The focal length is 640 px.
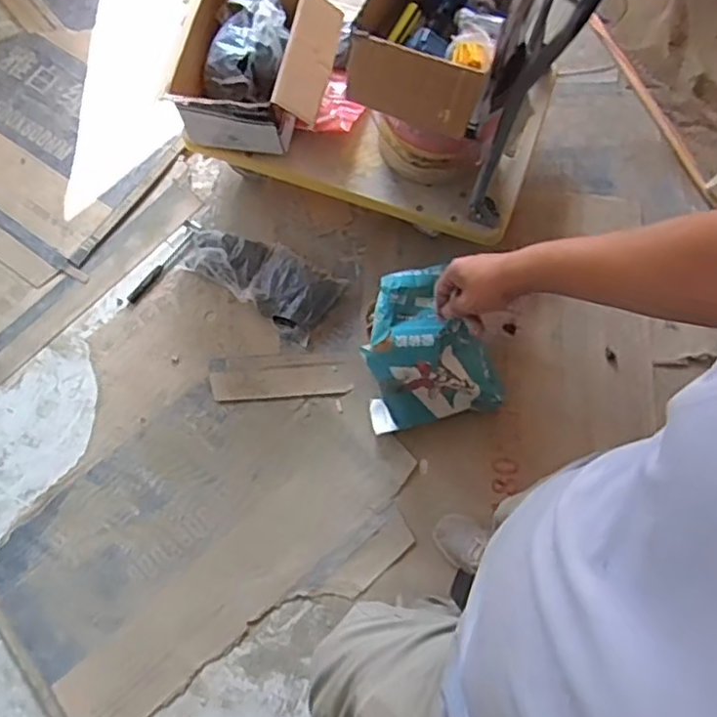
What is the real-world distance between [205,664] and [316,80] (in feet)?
4.163

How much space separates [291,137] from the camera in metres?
1.454

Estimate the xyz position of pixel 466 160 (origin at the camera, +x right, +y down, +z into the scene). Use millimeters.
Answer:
(235, -435, 1396)

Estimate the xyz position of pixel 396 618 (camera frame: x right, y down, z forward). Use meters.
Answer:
(0.044, 0.313, 0.814)

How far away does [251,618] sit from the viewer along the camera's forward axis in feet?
4.620

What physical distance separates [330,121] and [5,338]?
3.188ft

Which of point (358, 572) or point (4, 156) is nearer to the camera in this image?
point (358, 572)

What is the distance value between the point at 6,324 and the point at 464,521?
1208 millimetres

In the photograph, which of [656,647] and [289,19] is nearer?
[656,647]

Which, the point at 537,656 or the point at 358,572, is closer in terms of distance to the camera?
the point at 537,656

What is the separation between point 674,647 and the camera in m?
0.266

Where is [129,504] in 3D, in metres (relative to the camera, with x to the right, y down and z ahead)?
(-0.526, 0.331, 1.471)

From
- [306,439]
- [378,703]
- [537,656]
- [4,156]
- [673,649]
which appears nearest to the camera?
[673,649]

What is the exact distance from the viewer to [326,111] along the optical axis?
60.90 inches

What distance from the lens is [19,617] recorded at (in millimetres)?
1393

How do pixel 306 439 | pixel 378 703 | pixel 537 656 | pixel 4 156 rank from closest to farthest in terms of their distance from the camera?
1. pixel 537 656
2. pixel 378 703
3. pixel 306 439
4. pixel 4 156

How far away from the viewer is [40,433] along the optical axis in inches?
59.52

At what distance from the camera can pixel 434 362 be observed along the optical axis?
131.6cm

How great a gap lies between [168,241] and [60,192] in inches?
13.74

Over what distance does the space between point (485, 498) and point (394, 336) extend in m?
0.439

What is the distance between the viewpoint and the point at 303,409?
1.538m

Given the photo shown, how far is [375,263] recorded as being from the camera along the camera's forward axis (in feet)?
5.369

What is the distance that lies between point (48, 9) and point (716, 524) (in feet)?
7.230
